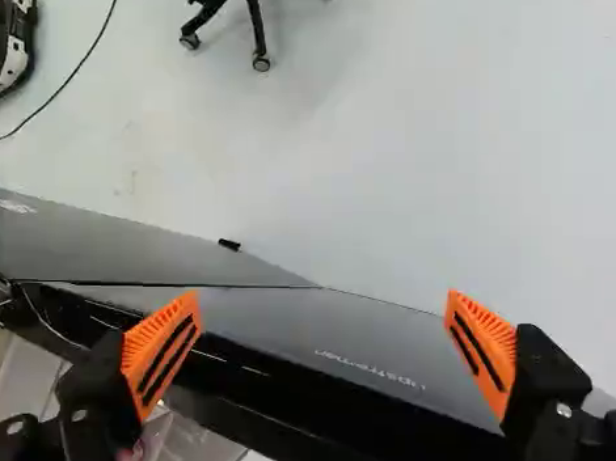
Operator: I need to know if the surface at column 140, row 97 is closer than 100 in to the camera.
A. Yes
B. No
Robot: A
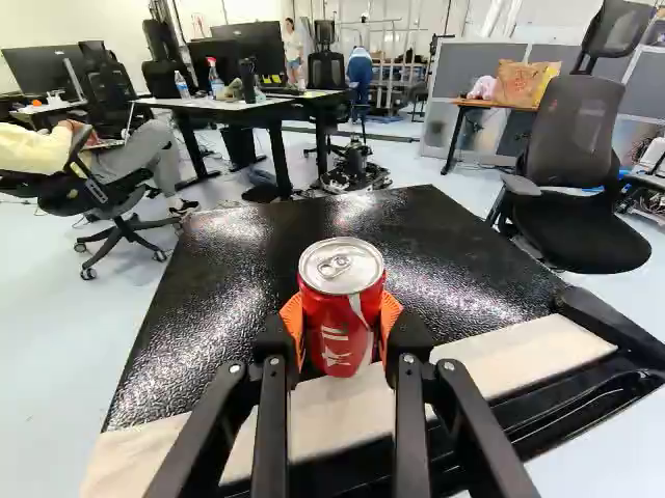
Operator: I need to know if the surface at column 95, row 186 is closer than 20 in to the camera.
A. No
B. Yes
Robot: A
